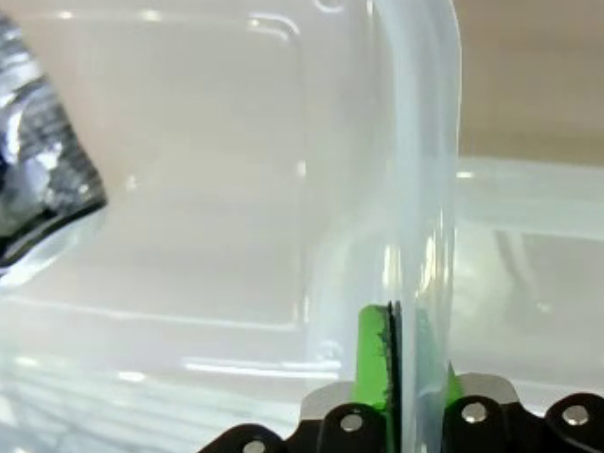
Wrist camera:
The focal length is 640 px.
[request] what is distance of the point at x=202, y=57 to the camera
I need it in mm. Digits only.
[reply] 286
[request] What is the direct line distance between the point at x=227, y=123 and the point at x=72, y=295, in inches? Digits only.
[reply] 6.5
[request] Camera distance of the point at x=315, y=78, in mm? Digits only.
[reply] 282
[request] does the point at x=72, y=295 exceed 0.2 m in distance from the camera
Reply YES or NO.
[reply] YES
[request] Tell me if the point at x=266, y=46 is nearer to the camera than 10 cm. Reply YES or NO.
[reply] NO
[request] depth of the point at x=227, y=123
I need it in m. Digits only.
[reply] 0.300
